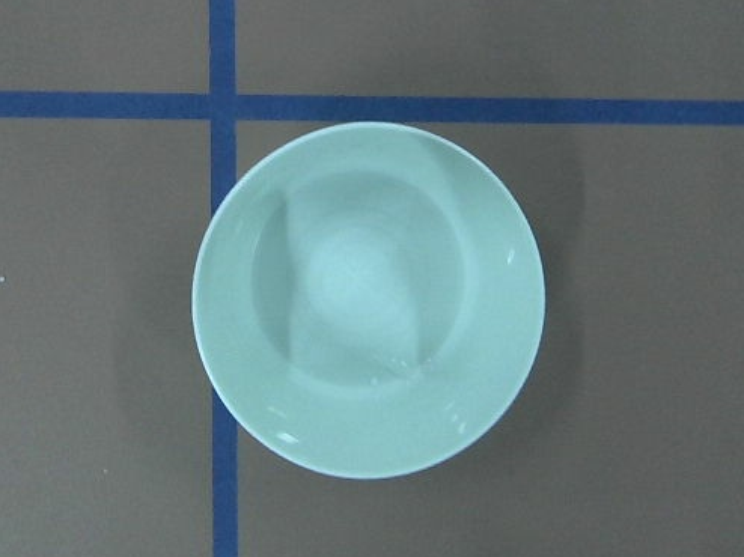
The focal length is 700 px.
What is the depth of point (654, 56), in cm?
28.3
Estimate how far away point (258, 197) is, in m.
0.250
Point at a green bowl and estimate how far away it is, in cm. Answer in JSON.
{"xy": [369, 286], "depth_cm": 27.9}
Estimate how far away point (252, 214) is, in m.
0.256
